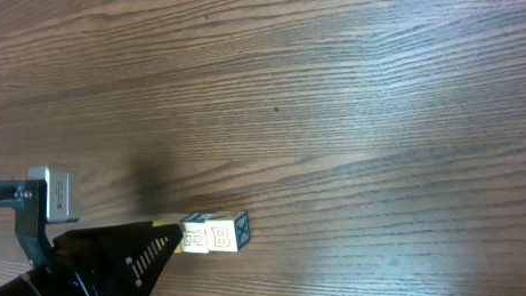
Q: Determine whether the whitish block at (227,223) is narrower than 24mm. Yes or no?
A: no
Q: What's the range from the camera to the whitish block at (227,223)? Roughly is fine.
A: 0.33m
